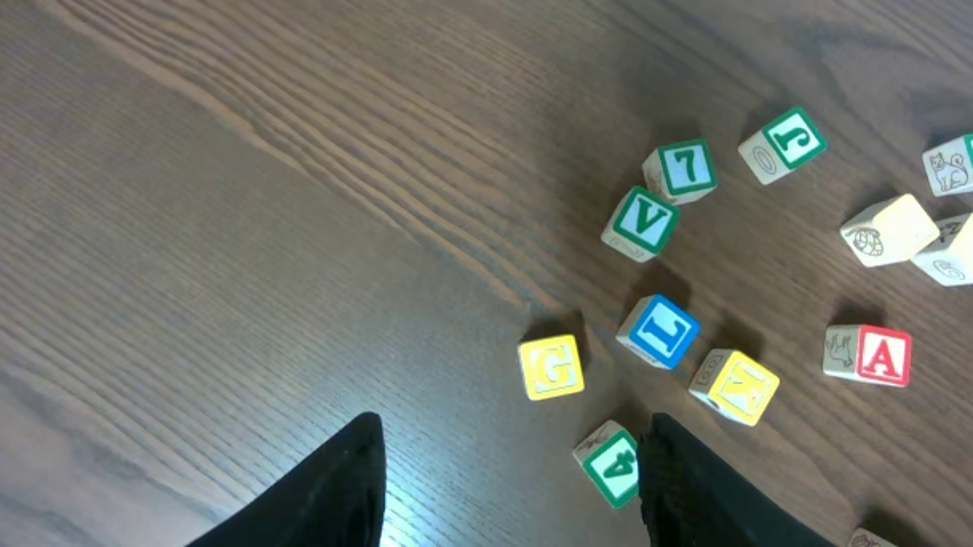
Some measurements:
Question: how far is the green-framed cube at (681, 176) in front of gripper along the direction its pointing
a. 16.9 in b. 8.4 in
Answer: b

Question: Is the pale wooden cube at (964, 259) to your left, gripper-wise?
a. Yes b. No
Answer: b

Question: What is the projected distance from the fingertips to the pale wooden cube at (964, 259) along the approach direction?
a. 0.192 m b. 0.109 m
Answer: a

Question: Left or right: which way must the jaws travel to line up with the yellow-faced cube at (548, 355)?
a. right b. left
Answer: a

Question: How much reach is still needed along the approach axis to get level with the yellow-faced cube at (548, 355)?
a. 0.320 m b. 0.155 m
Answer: b

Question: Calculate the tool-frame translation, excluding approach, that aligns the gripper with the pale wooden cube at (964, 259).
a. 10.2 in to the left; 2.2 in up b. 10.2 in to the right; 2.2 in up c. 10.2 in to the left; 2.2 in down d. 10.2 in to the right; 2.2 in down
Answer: d

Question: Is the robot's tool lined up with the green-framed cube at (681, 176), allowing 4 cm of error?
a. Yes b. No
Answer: b

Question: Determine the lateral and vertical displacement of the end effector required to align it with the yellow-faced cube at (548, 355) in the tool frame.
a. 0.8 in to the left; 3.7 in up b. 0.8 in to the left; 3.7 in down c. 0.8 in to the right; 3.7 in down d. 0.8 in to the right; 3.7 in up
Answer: c

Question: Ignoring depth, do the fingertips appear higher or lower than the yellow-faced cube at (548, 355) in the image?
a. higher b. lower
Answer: b

